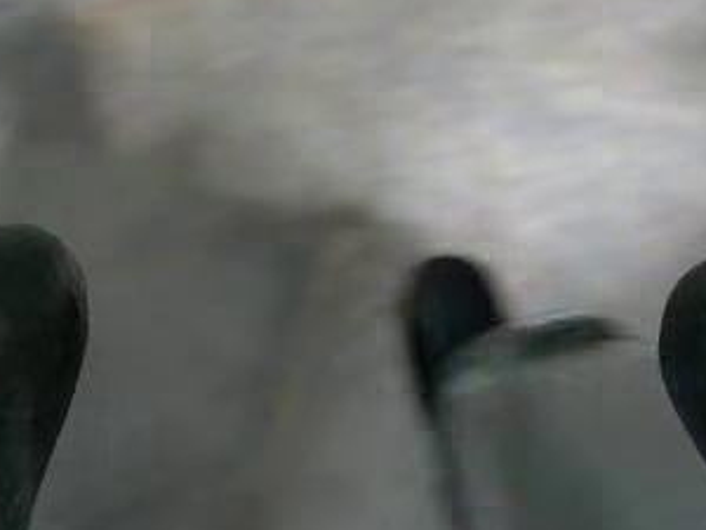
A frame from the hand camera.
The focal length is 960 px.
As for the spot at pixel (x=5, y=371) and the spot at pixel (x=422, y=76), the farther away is the spot at pixel (x=422, y=76).
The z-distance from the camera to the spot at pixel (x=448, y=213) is 24.8 inches.
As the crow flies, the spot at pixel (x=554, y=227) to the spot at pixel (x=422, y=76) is 5.2 inches.
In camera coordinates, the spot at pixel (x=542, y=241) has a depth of 25.2 inches.
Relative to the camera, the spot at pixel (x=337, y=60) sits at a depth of 24.7 inches.
